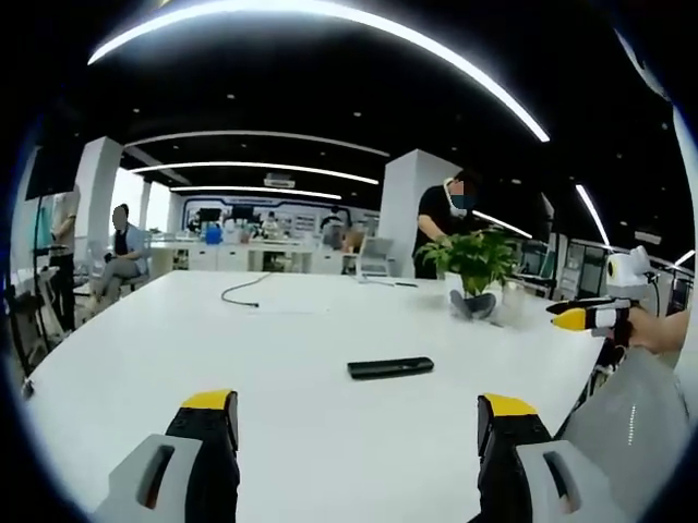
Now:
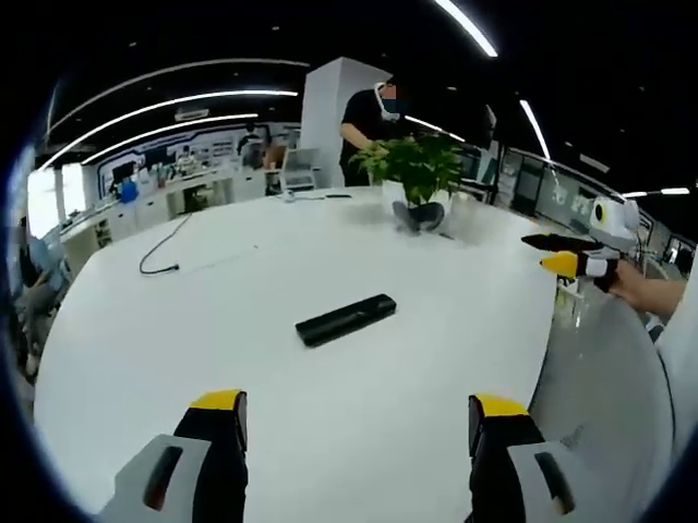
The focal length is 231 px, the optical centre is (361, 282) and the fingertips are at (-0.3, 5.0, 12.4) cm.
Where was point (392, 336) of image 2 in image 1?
[427, 388]
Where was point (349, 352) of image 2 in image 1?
[387, 391]
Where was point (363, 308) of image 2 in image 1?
[407, 364]
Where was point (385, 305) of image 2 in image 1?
[425, 364]
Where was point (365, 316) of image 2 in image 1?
[407, 369]
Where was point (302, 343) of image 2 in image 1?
[350, 377]
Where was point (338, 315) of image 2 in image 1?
[385, 364]
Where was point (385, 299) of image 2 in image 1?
[426, 360]
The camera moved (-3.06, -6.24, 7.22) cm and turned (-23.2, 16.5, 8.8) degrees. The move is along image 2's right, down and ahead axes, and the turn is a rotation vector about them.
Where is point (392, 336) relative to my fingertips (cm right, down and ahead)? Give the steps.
Same point in image 1: (427, 388)
Lens distortion: too large to triangulate
Estimated depth ≈ 30.5 cm
Right of the camera ≈ 4.1 cm
Down from the camera ≈ 7.3 cm
From the fingertips = (right, down, depth) - fingertips = (4.1, 7.3, 30.5) - (-0.3, 5.0, 12.4) = (4.4, 2.3, 18.1) cm
If I closed now, would that point be between the fingertips? no
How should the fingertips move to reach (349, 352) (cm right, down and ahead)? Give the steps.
Same point in image 1: (387, 391)
Lens distortion: too large to triangulate
Estimated depth ≈ 27.7 cm
Right of the camera ≈ -1.5 cm
Down from the camera ≈ 8.7 cm
From the fingertips = (right, down, depth) - fingertips = (-1.5, 8.7, 27.7) - (-0.3, 5.0, 12.4) = (-1.2, 3.7, 15.3) cm
If I closed now, would that point be between the fingertips? no
